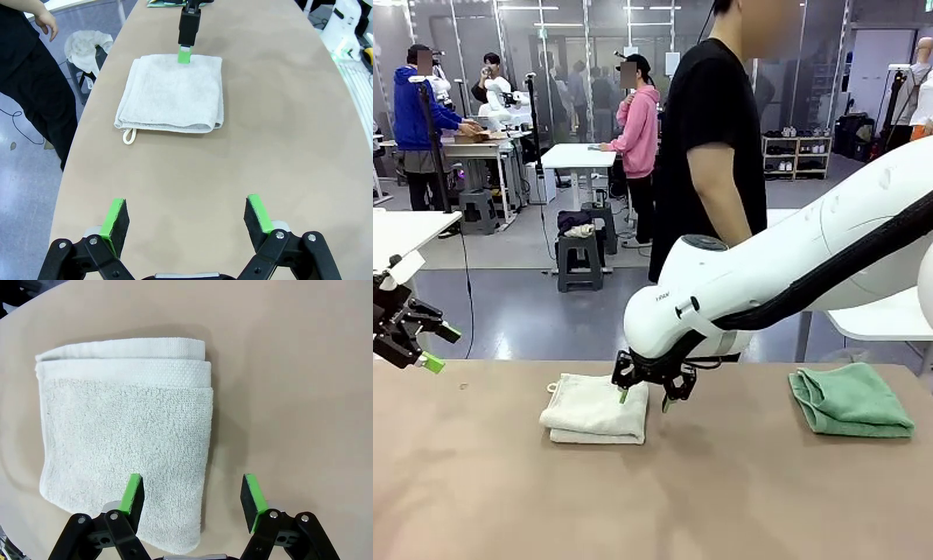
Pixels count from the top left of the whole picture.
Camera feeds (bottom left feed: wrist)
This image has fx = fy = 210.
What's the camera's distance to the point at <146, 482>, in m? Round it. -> Roughly 0.17 m from the viewpoint.
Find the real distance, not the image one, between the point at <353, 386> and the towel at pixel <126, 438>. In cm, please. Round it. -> Around 19 cm.
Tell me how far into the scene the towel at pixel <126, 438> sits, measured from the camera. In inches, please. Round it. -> I'd estimate 7 in.
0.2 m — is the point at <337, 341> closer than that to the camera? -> Yes
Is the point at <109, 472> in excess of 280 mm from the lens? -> No
